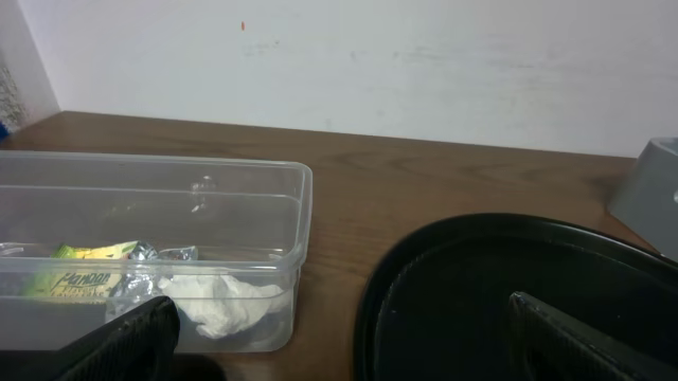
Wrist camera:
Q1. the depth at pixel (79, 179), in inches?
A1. 12.3 in.

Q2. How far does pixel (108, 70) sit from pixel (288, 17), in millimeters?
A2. 338 mm.

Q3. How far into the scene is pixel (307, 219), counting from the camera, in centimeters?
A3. 24.6 cm.

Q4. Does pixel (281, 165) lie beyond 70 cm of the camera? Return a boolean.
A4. False

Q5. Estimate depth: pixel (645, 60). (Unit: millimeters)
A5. 526 mm.

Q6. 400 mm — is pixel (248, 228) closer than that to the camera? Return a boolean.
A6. True

